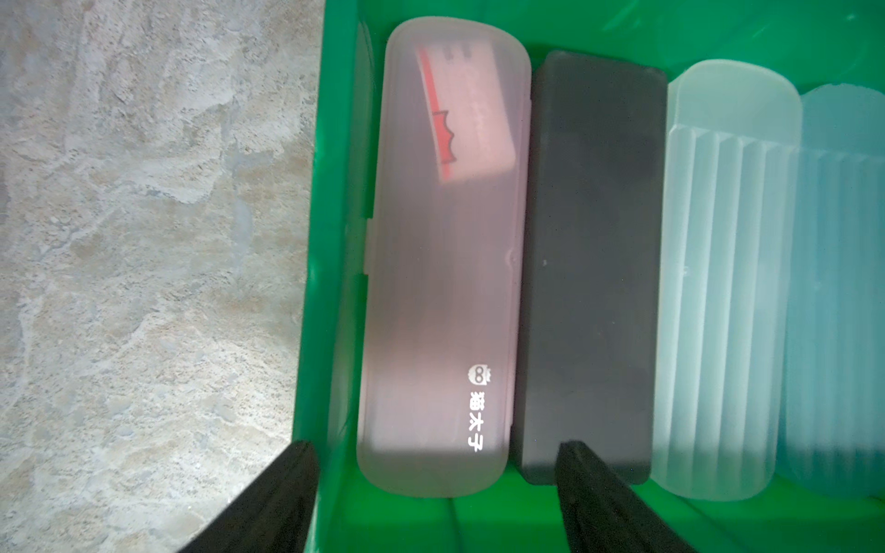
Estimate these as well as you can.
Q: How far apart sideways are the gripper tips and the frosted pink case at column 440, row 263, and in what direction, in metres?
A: right 0.001 m
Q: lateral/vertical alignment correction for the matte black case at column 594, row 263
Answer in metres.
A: right 0.075 m, up 0.027 m
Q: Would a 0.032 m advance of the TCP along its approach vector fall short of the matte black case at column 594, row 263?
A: yes
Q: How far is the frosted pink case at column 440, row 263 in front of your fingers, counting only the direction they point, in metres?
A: 0.071 m
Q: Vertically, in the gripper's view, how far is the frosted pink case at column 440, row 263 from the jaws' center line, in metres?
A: up 0.028 m
